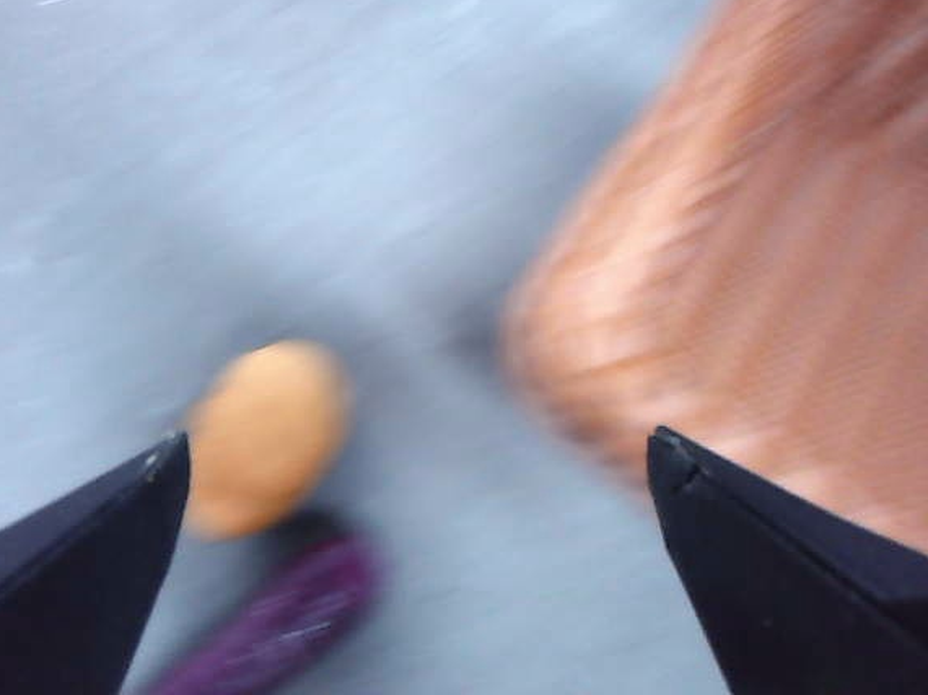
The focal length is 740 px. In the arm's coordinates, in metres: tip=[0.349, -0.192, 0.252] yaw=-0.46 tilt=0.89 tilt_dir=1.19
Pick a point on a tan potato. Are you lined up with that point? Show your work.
Tan potato: at (269, 425)
Where the gripper would land if it went straight down: (473, 625)
Offset right in the image ≈ -0.086 m
Offset up in the image ≈ 0.077 m
Image right, in the arm's axes = (cos(yaw), sin(yaw)) = (cos(-0.46), sin(-0.46)) = (0.896, -0.444)
Image up, in the arm's axes = (-sin(yaw), cos(yaw)) = (0.444, 0.896)
Move = offset right × image right + offset up × image up = -0.086 × (0.896, -0.444) + 0.077 × (0.444, 0.896) = (-0.043, 0.107) m
Target = tip + move = (0.349, -0.192) + (-0.043, 0.107) = (0.306, -0.085) m
Distance to move = √((-0.043)² + 0.107²) = 0.115 m
Lined up (within 0.02 m)? 0.115 ≥ 0.02, so no
